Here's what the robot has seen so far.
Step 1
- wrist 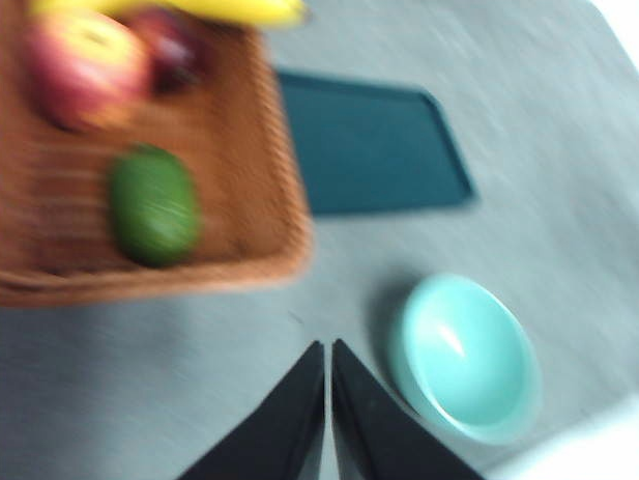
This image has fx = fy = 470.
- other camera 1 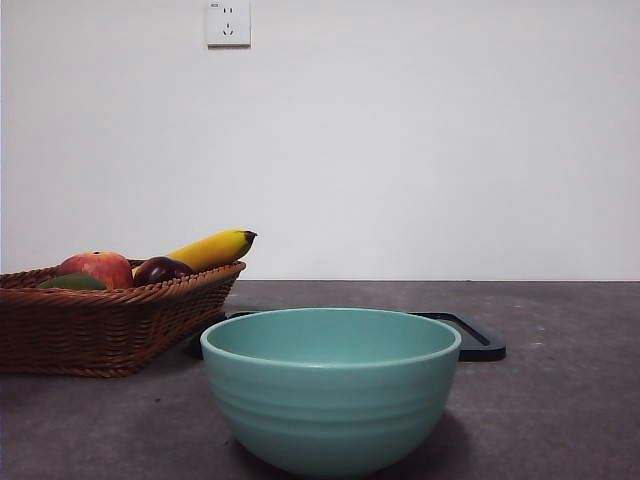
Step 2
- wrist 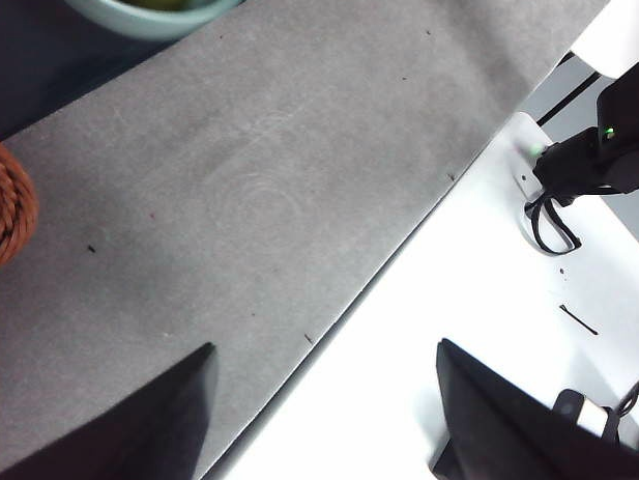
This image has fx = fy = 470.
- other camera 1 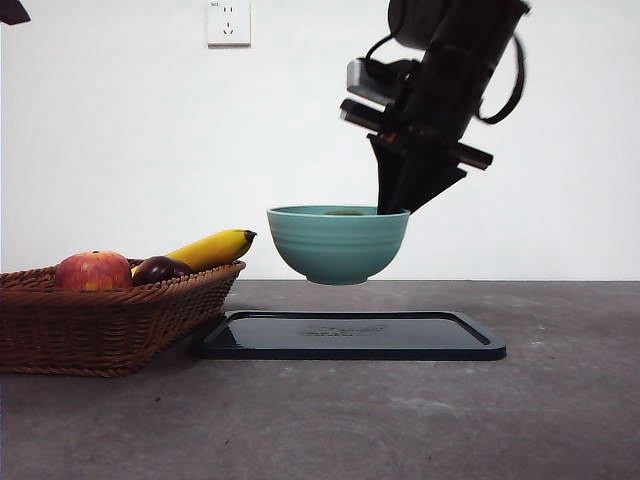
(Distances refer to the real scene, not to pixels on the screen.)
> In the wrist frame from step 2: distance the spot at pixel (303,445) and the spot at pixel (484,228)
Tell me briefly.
Around 10.3 inches.
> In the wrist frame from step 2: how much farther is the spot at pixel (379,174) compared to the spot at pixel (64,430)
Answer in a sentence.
The spot at pixel (379,174) sits 5.7 inches further back.
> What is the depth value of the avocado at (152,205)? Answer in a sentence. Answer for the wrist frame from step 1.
Its depth is about 11.0 inches.
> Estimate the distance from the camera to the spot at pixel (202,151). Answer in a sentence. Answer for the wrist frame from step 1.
It's roughly 14.7 inches from the lens.
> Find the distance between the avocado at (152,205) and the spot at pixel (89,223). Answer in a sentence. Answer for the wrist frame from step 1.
It's about 2.5 inches.
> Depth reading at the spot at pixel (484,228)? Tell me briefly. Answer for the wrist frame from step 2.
Somewhere near 17.8 inches.
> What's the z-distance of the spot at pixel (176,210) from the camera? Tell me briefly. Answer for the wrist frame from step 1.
About 11.2 inches.
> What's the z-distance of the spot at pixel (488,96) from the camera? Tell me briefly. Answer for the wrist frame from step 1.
24.8 inches.
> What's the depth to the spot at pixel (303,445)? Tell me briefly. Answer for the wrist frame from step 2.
About 12.9 inches.
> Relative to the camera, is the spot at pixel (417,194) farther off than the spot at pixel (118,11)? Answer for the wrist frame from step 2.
yes
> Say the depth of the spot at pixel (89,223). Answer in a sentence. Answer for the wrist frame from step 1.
The depth is 12.3 inches.
